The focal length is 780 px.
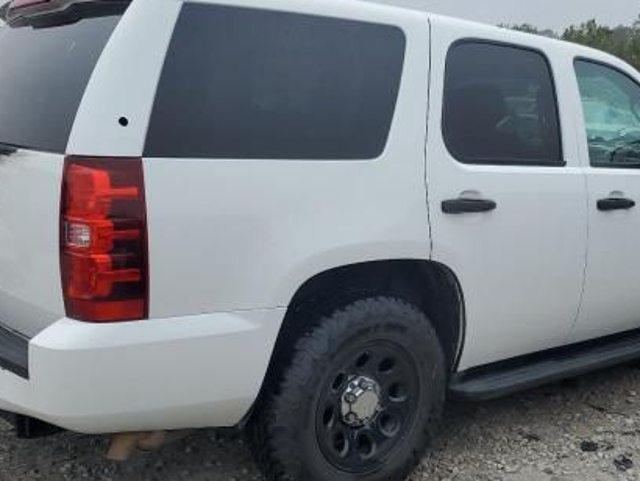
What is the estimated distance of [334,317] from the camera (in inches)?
109

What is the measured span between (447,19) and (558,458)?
2.02m

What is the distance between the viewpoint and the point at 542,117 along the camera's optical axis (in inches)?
136

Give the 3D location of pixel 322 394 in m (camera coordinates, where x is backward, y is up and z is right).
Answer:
(-2.78, -0.55, 0.01)

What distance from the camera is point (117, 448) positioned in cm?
265

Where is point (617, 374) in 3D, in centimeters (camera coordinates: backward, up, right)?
(-457, -81, 180)

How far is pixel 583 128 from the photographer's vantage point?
3.56 m

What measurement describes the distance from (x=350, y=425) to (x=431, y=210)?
870 mm

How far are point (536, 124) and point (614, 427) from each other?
1612 mm

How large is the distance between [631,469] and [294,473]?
1.64 meters

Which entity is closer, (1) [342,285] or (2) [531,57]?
(1) [342,285]

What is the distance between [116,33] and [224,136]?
1.45ft

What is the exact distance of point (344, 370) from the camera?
283 cm

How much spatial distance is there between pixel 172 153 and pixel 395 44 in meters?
1.05

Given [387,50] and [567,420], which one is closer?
[387,50]

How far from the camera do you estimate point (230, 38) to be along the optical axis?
2573 millimetres

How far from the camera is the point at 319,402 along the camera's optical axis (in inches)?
109

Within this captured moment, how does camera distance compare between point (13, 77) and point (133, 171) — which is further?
point (13, 77)

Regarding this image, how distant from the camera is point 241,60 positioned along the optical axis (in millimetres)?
2592

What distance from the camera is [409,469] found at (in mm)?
3077

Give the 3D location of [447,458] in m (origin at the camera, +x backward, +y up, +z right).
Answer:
(-3.45, -0.98, 0.57)

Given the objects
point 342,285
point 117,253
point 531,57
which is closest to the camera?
point 117,253

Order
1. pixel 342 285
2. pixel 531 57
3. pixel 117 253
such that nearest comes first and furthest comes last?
1. pixel 117 253
2. pixel 342 285
3. pixel 531 57
